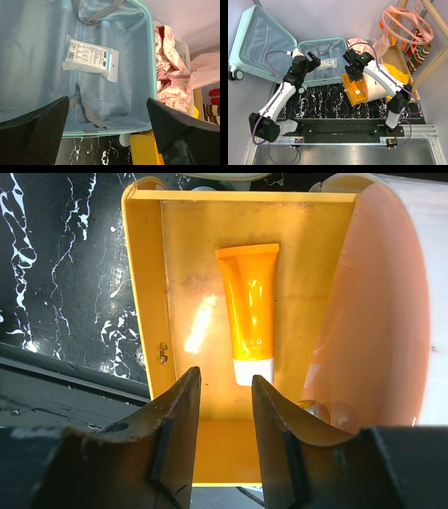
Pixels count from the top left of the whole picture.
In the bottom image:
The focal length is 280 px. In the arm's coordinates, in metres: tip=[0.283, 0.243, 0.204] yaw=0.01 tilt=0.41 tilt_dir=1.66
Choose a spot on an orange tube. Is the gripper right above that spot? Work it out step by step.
Orange tube: at (250, 299)
Going straight down, the gripper lands at: (227, 322)
Gap right in the image ≈ 0.018 m
Gap up in the image ≈ 0.021 m
Image right, in the arm's axes = (cos(yaw), sin(yaw)) = (cos(0.01), sin(0.01)) = (1.000, 0.010)
Image up, in the arm's axes = (-sin(yaw), cos(yaw)) = (-0.010, 1.000)
Move = gap right × image right + gap up × image up = 0.018 × (1.000, 0.010) + 0.021 × (-0.010, 1.000) = (0.018, 0.021) m
Target = tip + move = (0.283, 0.243) + (0.018, 0.021) = (0.301, 0.264) m
Distance to move = √(0.018² + 0.021²) = 0.028 m
Lined up (within 0.02 m)? 0.028 ≥ 0.02, so no
